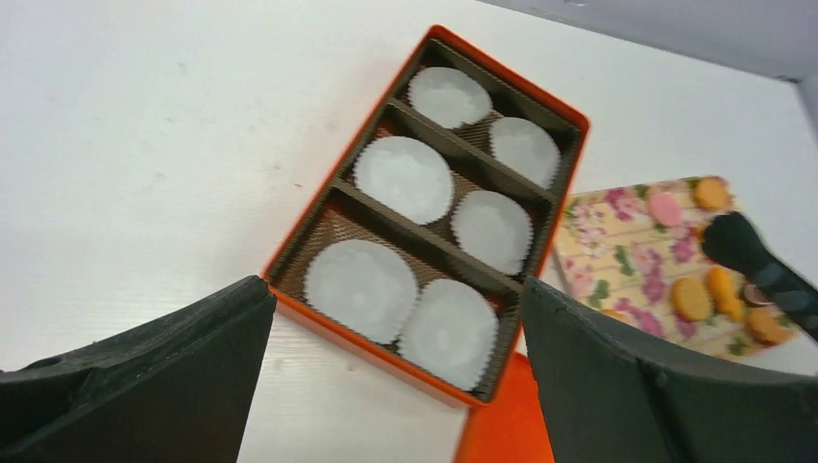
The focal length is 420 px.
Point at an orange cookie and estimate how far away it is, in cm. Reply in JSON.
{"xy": [711, 195], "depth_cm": 52.0}
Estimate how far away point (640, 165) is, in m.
0.52
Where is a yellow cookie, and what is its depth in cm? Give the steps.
Pixel: (691, 301)
Opposite edges: (680, 278), (701, 321)
Apparent size = √((701 − 680)² + (321 − 278)²) = 48 px
Real size ≈ 4.9 cm
Depth = focal length × real size ÷ apparent size = 420 × 4.9 ÷ 48 = 42.9 cm
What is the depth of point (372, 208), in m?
0.35
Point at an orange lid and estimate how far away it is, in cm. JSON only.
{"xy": [504, 436], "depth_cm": 35.7}
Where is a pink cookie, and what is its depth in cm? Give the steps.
Pixel: (663, 206)
Opposite edges: (659, 192), (671, 227)
Apparent size = √((671 − 659)² + (227 − 192)²) = 37 px
Real size ≈ 4.5 cm
Depth = focal length × real size ÷ apparent size = 420 × 4.5 ÷ 37 = 51.1 cm
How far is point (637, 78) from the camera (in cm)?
58.2
